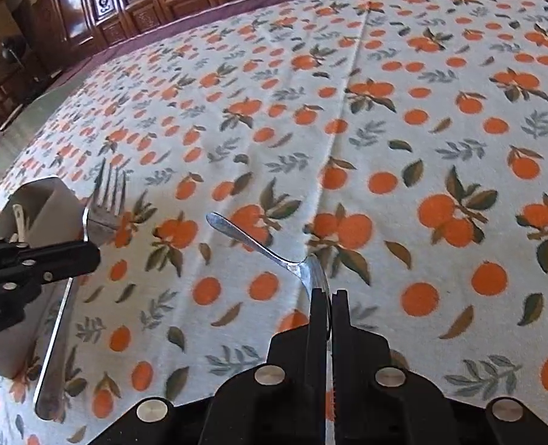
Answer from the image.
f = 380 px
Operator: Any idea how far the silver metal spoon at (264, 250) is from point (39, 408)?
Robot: Around 0.237 m
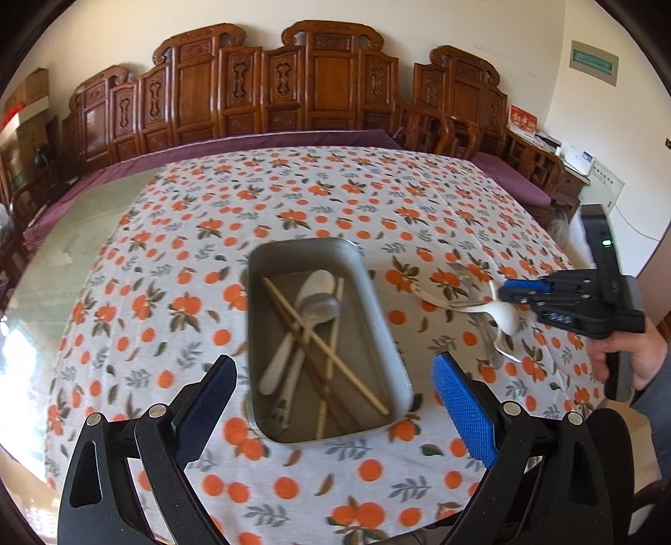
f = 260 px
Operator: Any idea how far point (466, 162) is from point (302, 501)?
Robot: Around 0.967 m
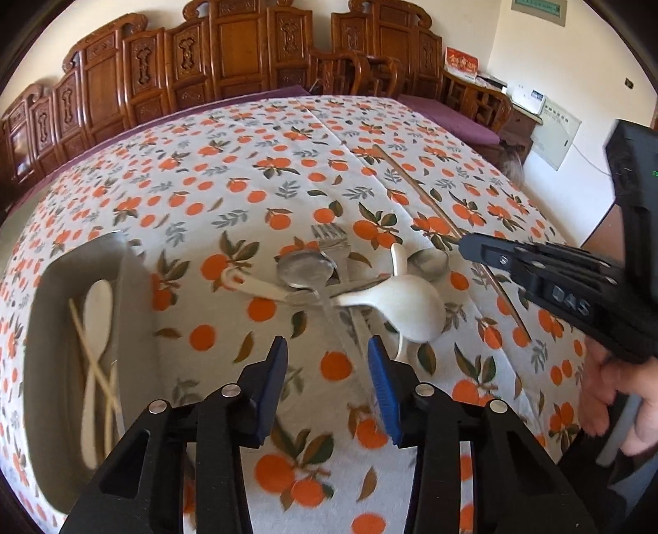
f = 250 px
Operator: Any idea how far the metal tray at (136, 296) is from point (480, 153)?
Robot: Around 1.243 m
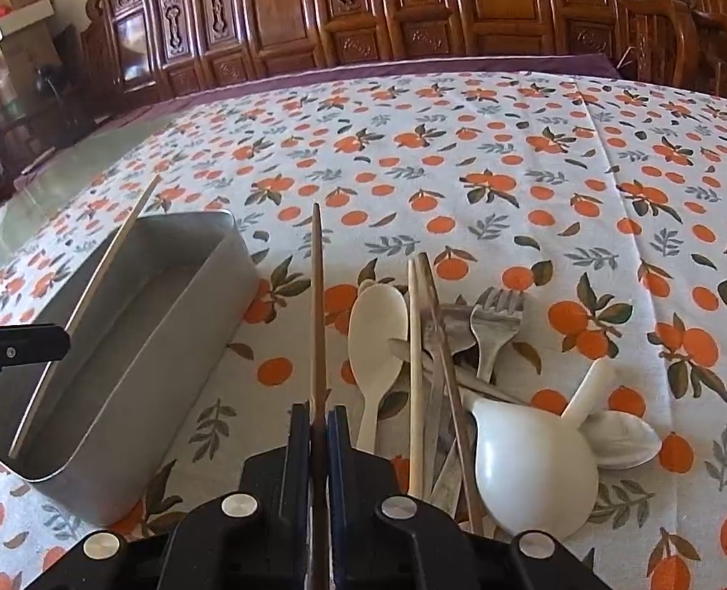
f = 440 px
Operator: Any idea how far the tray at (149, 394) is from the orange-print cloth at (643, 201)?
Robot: Around 0.374 m
